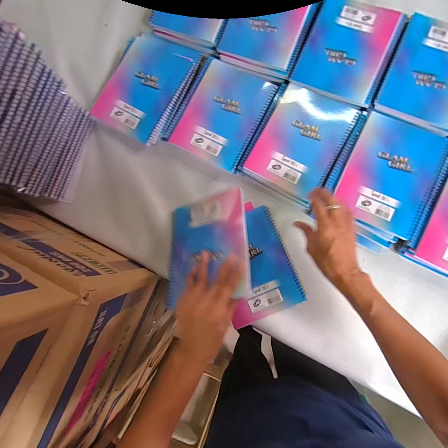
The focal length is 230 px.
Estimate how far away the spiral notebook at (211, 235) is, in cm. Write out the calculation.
Endpoints: (235, 187), (235, 297)
Physical size ~ 18.9 cm
Size in pixels = 297 - 187 = 110 px
Distance = focal length * physical size / size in pixels = 230 * 18.9 / 110 = 39.5 cm
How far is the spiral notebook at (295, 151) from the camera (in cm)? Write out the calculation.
Endpoints: (326, 95), (273, 188)
Physical size ~ 20.5 cm
Size in pixels = sqrt((326 - 273)**2 + (188 - 95)**2) = 107 px
Distance = focal length * physical size / size in pixels = 230 * 20.5 / 107 = 44.1 cm
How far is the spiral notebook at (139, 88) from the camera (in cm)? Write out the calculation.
Endpoints: (171, 42), (119, 131)
Physical size ~ 22.1 cm
Size in pixels = sqrt((171 - 119)**2 + (131 - 42)**2) = 103 px
Distance = focal length * physical size / size in pixels = 230 * 22.1 / 103 = 49.3 cm
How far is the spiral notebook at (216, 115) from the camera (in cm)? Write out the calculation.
Endpoints: (246, 70), (199, 157)
Physical size ~ 19.9 cm
Size in pixels = sqrt((246 - 199)**2 + (157 - 70)**2) = 99 px
Distance = focal length * physical size / size in pixels = 230 * 19.9 / 99 = 46.2 cm
